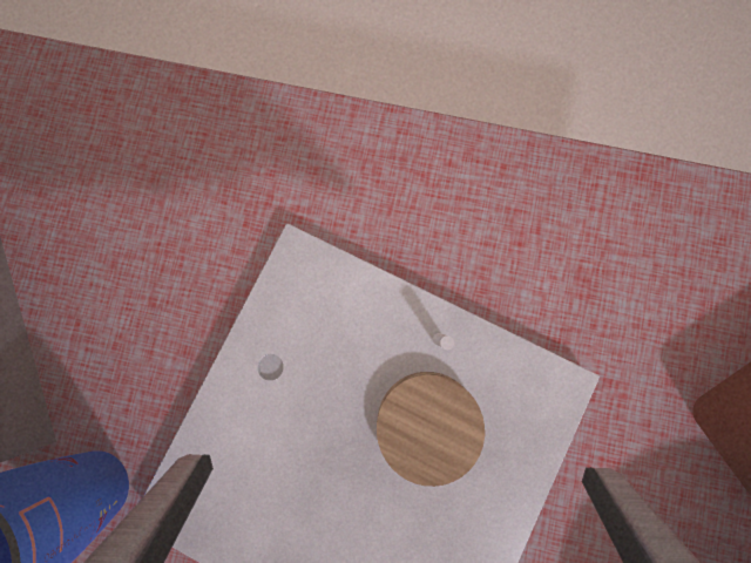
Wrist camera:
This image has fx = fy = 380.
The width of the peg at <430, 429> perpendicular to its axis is 5.0 centimeters.
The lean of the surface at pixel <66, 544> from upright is 6 degrees.
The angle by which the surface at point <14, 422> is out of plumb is 0 degrees.
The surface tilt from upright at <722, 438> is 0 degrees.
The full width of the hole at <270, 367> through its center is 1.3 centimeters.
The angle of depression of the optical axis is 84 degrees.
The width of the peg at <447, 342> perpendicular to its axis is 0.6 centimeters.
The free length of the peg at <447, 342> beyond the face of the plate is 2.7 centimeters.
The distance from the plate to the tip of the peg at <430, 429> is 1.1 centimeters.
